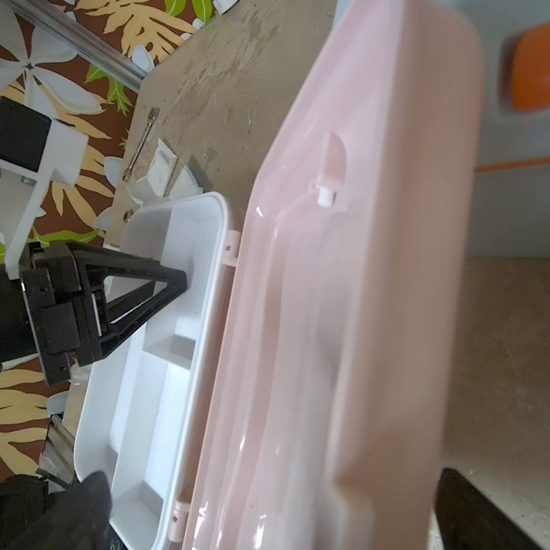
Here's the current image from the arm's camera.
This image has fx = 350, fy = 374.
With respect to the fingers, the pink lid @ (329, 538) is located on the right.
